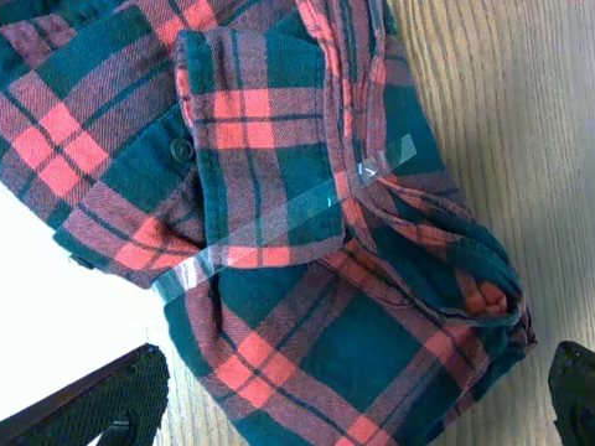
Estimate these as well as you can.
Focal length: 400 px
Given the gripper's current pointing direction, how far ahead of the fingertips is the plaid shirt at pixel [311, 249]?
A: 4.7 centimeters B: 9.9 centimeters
B
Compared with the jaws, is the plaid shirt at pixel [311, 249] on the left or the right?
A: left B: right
A
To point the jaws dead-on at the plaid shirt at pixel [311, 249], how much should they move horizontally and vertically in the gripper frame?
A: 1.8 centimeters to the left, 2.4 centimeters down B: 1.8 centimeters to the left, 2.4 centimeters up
A
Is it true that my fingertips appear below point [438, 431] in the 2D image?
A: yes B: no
B
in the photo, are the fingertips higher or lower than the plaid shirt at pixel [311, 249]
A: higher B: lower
B
